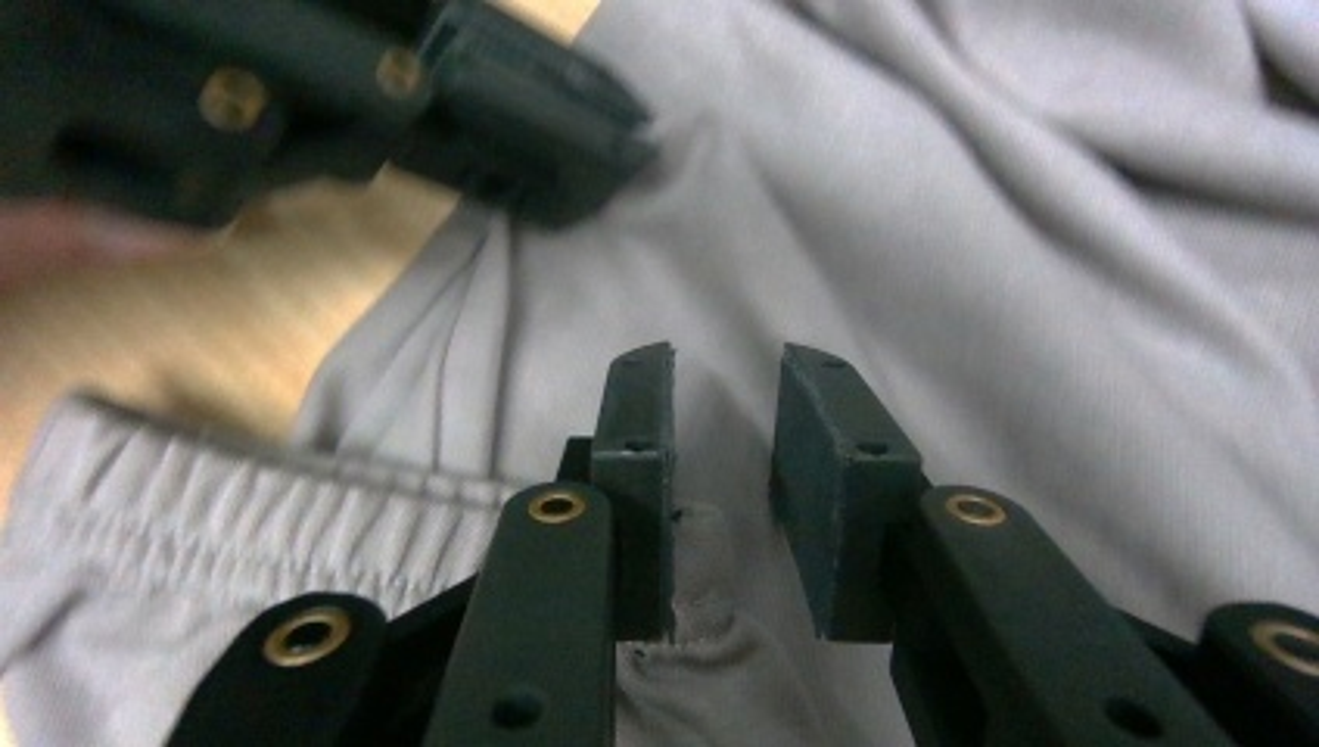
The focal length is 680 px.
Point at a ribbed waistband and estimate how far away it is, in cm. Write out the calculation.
Location: (194, 512)
Edges: (239, 601), (271, 449)
Apparent size = √((271 − 239)² + (601 − 449)²) = 155 px
Real size ≈ 2.2 cm
Distance from the camera = focal length × real size ÷ apparent size = 680 × 2.2 ÷ 155 = 9.7 cm
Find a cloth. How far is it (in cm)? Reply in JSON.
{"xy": [972, 194], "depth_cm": 11.5}
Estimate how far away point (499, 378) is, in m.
0.105
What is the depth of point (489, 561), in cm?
6.1
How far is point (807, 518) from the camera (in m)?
0.081
